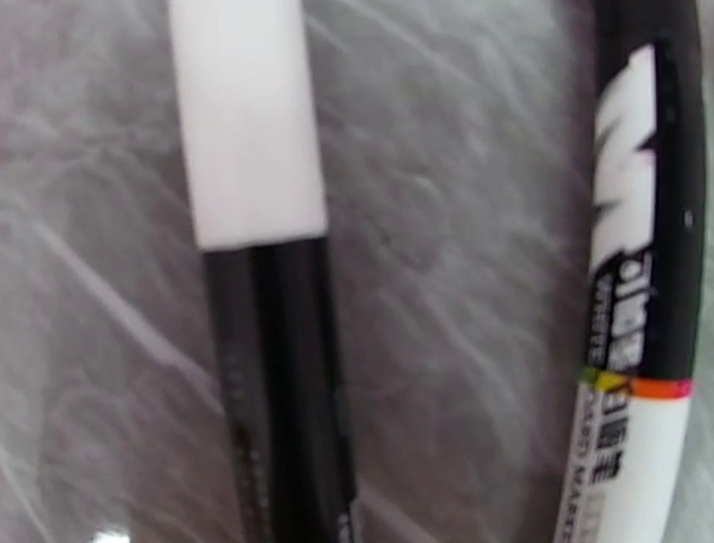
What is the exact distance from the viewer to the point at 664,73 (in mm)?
66

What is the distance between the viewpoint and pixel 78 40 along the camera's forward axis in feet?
0.244

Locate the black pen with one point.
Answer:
(295,485)

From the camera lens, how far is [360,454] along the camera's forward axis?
82mm

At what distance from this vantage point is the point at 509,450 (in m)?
0.083

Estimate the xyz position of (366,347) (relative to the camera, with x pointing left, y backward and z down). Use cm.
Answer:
(-0.1, -8.1, 1.0)

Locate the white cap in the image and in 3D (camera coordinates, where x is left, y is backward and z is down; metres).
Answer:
(246, 104), at (0.012, -0.064, -0.018)

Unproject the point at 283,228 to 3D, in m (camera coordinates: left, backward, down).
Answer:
(0.008, -0.066, -0.005)

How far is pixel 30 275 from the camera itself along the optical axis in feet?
0.250

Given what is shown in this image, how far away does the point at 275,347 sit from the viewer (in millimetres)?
67

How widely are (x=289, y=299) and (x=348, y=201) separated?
0.061 ft

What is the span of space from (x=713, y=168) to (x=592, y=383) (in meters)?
0.041

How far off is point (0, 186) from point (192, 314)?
0.109 feet

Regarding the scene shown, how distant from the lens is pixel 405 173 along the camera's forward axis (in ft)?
0.260

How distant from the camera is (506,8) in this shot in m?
0.079

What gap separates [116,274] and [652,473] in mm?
74
